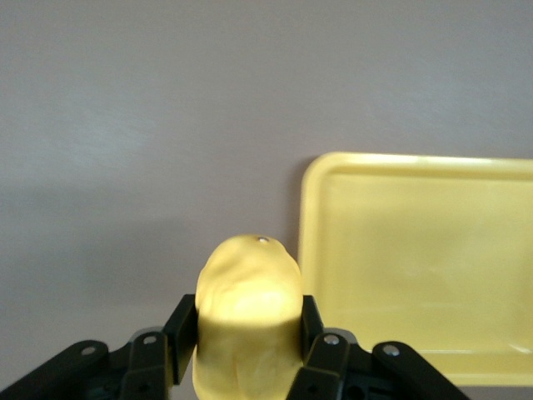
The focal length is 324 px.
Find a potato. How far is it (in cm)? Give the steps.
Location: (247, 316)
Opposite edges: (197, 317), (300, 317)
Size in pixels = 300 − 197 = 103 px
Actual size ≈ 4.6 cm
Distance from the camera = focal length × actual size / size in pixels = 324 × 4.6 / 103 = 14.5 cm
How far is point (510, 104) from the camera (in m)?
0.35
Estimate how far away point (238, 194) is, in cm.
35.7
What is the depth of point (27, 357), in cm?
38.3
